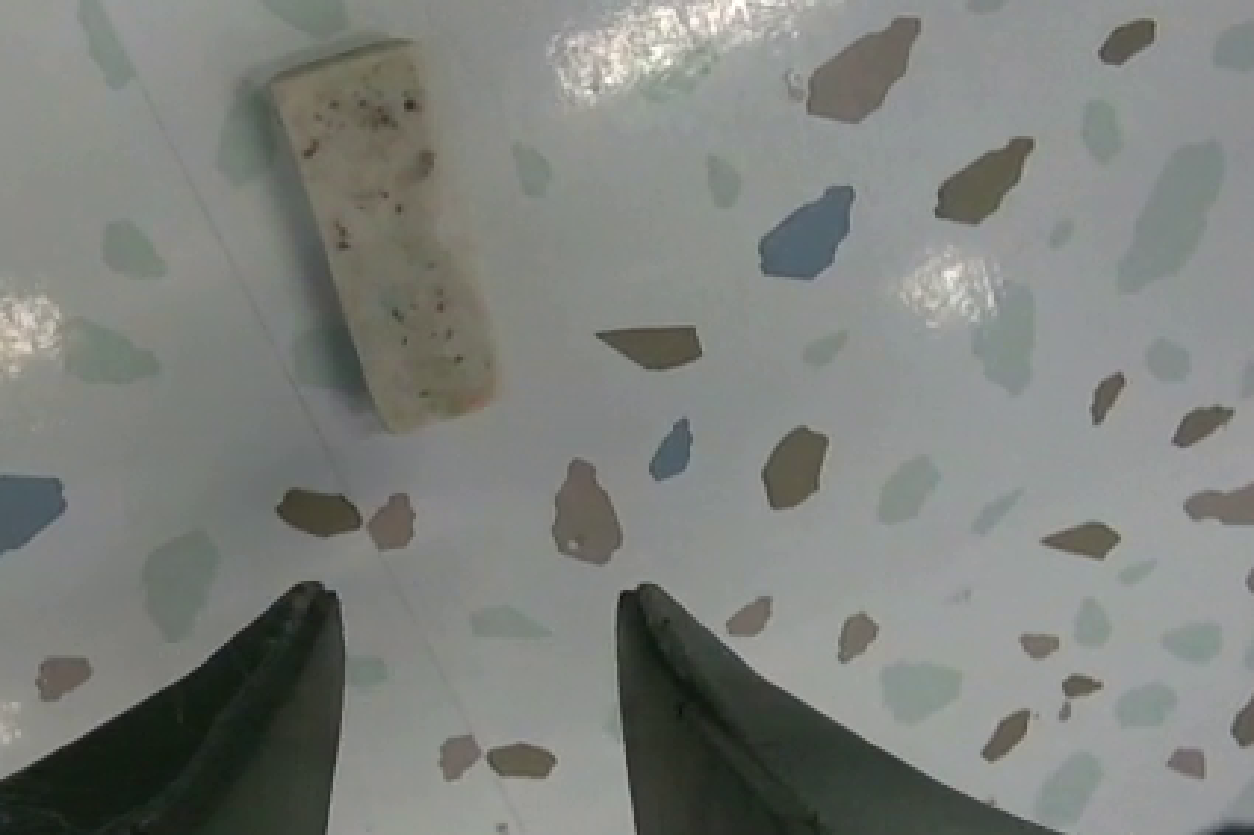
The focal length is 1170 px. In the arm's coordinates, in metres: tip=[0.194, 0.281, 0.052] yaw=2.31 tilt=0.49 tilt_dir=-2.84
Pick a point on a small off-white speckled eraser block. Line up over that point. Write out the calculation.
Small off-white speckled eraser block: at (352, 113)
Going straight down, the gripper lands at: (410, 463)
Error right in the picture ≈ -0.008 m
Error up in the picture ≈ 0.058 m
Picture right, in the arm's axes = (cos(yaw), sin(yaw)) = (cos(2.31), sin(2.31)) = (-0.674, 0.739)
Picture up, in the arm's axes = (-sin(yaw), cos(yaw)) = (-0.739, -0.674)
Move = error right * picture right + error up * picture up = -0.008 * (-0.674, 0.739) + 0.058 * (-0.739, -0.674) = (-0.037, -0.045) m
New position = tip + move = (0.194, 0.281) + (-0.037, -0.045) = (0.157, 0.236) m
Distance to move = sqrt((-0.037)^2 + (-0.045)^2) = 0.058 m
Lined up already (within 0.02 m)? 0.058 >= 0.02, so no
